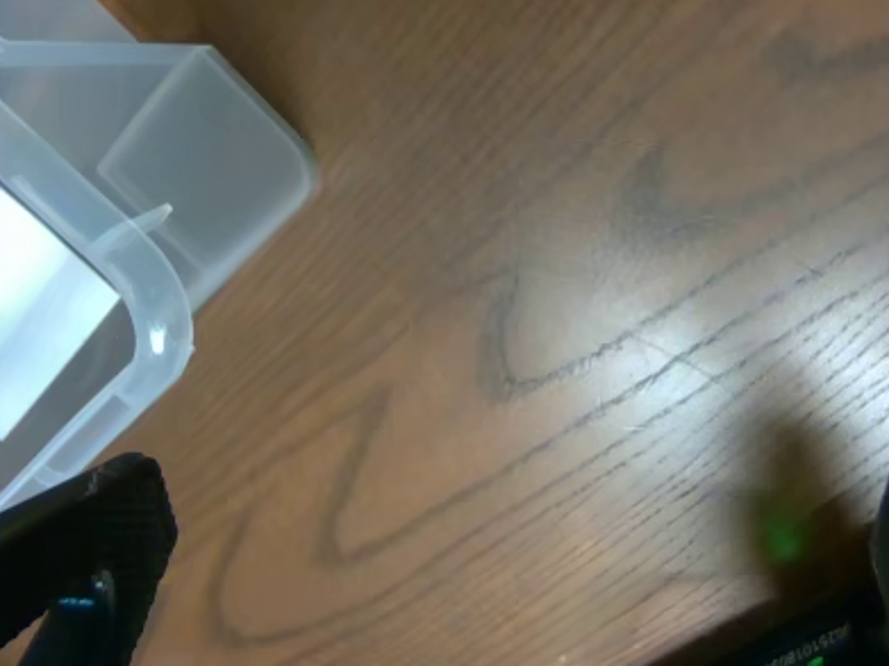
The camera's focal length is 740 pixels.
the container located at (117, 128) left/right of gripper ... left
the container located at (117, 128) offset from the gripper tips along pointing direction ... 21.8 centimeters
